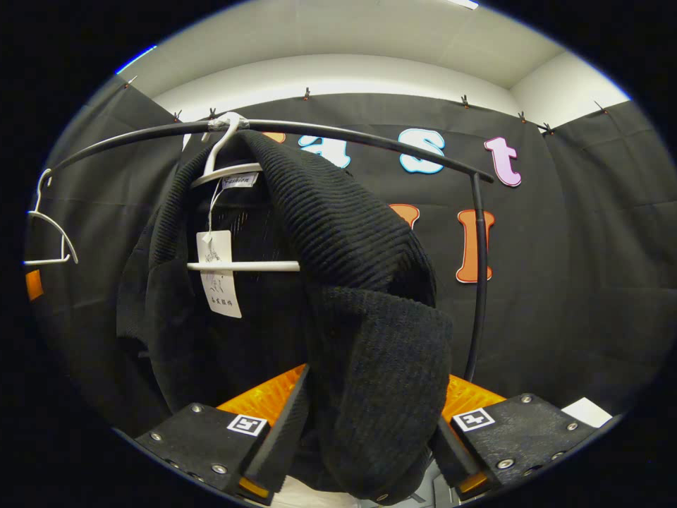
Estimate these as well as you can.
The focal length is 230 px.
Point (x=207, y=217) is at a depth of 197 millimetres.
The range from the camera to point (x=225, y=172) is 187 millimetres.
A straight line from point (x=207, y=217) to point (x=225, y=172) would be 54 millimetres long.
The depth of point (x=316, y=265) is 92 millimetres.
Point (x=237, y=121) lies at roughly 195 millimetres from the camera.
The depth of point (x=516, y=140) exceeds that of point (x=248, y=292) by 535 millimetres.
